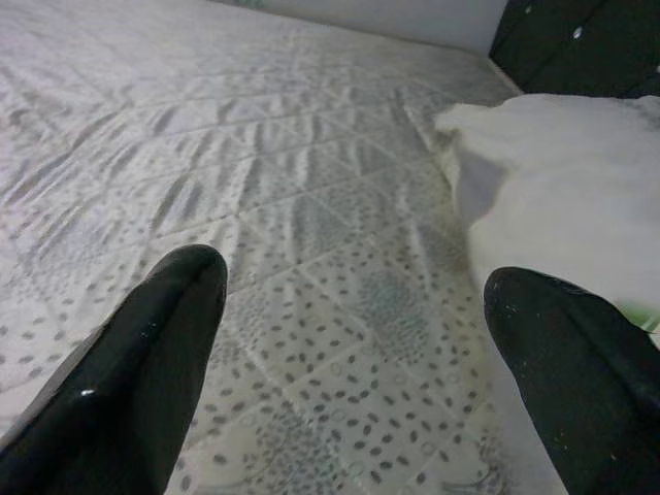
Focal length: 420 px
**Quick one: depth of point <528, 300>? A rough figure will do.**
Roughly 0.08 m

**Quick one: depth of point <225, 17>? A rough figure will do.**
Roughly 1.07 m

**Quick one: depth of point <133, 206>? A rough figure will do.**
Roughly 0.43 m

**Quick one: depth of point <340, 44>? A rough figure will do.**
Roughly 1.07 m

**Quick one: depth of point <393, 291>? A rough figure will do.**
Roughly 0.41 m

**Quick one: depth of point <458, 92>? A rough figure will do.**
Roughly 0.94 m

